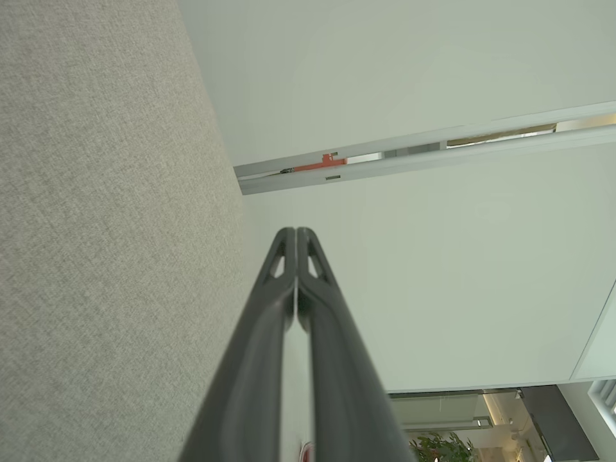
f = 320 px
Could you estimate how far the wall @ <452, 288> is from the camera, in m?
0.92 m
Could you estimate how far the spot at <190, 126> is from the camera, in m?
0.30 m
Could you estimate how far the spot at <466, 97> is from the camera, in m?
0.65 m
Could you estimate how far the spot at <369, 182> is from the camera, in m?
0.76 m
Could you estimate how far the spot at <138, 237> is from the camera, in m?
0.21 m
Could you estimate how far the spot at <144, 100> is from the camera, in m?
0.23 m
